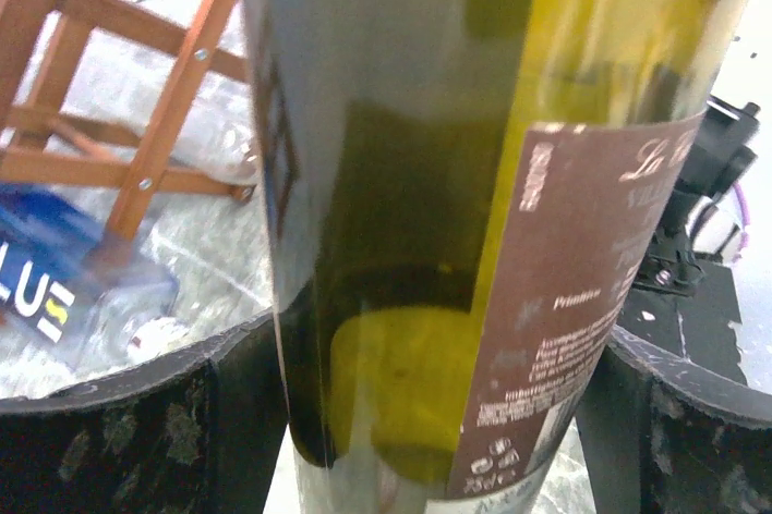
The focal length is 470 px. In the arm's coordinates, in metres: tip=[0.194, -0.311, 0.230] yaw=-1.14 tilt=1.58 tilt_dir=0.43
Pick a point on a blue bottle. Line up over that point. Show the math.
Blue bottle: at (79, 290)
Going straight down, the gripper lands at: (413, 485)
Gap right in the picture ~ -0.201 m
Gap up in the picture ~ 0.074 m
Picture right, in the arm's axes = (cos(yaw), sin(yaw)) = (cos(-1.14), sin(-1.14)) = (0.418, -0.909)
Picture up, in the arm's axes = (-sin(yaw), cos(yaw)) = (0.909, 0.418)
Move = gap right * picture right + gap up * picture up = -0.201 * (0.418, -0.909) + 0.074 * (0.909, 0.418) = (-0.017, 0.214) m
New position = tip + move = (0.194, -0.311) + (-0.017, 0.214) = (0.177, -0.097) m
Length of the move = sqrt((-0.017)**2 + 0.214**2) = 0.215 m
Lined up before moving (within 0.02 m)? 0.215 >= 0.02, so no
